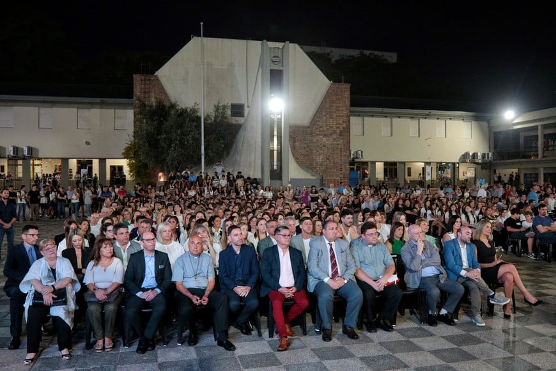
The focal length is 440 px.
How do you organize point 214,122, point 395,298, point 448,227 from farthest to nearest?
1. point 214,122
2. point 448,227
3. point 395,298

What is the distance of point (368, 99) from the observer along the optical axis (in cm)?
3297

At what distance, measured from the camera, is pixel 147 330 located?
512 cm

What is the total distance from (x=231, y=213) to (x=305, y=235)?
3177 mm

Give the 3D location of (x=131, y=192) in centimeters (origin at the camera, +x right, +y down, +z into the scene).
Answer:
(-725, 36, 2192)

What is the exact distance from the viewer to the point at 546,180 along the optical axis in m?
29.6

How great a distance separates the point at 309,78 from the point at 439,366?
82.7 ft

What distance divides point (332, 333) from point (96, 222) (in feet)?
17.7

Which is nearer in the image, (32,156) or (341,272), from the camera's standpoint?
(341,272)

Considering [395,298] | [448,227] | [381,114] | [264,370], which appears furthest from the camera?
[381,114]

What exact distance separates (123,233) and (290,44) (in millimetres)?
23567

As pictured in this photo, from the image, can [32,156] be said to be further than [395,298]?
Yes

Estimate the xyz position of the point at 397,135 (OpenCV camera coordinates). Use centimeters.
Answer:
(864, -359, 3216)

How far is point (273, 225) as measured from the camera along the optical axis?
715 cm

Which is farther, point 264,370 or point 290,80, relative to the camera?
point 290,80

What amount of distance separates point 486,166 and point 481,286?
31209 mm

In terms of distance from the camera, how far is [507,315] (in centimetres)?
614

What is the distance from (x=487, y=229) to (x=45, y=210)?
65.6 feet

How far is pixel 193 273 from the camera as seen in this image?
5758 millimetres

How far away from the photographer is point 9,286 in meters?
5.41

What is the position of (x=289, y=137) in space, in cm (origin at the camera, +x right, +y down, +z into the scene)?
(69, -293, 2733)

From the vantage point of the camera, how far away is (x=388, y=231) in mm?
8914

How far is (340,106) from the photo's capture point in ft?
94.6
